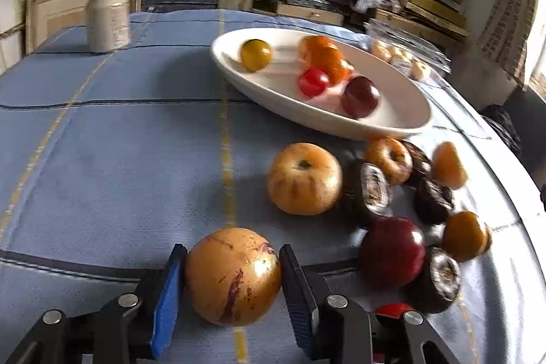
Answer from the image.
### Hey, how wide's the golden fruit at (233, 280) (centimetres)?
~3.9 cm

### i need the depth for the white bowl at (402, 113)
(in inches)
~9.8 in

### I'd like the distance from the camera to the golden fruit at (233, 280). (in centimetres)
~9.5 cm

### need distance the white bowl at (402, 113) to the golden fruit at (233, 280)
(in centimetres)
~27.4 cm

